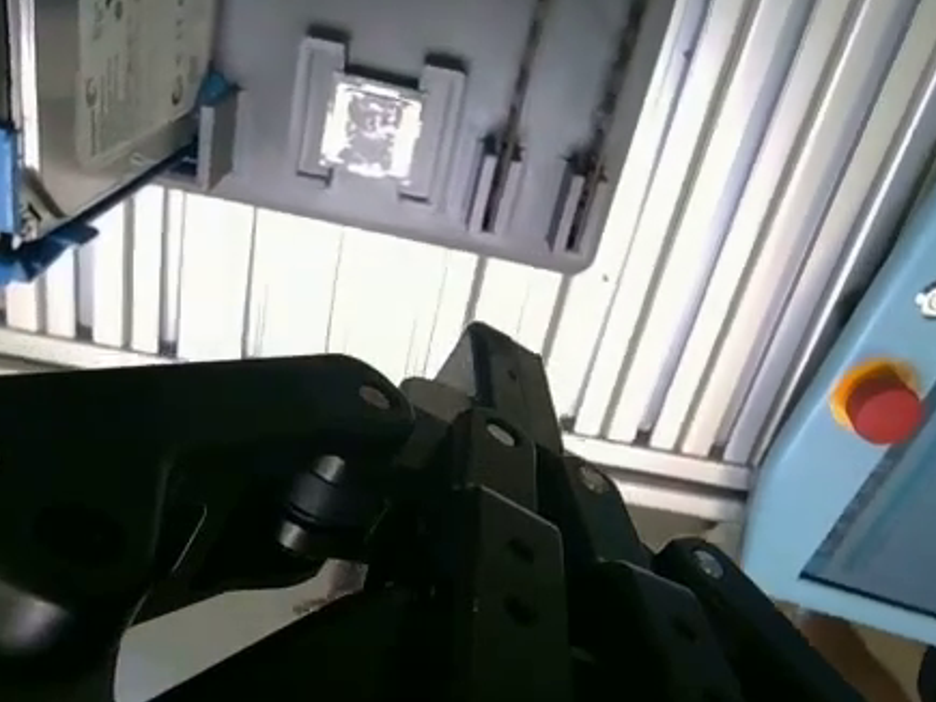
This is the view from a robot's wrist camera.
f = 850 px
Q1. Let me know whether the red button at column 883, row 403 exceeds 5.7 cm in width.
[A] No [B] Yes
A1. A

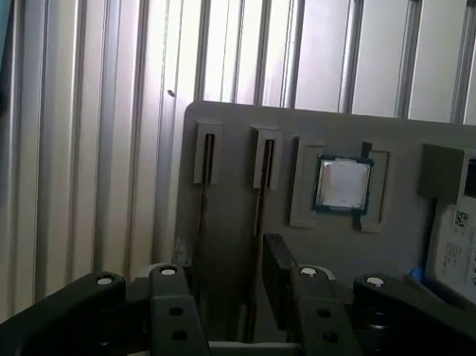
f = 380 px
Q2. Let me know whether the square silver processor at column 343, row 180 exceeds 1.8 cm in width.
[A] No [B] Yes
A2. B

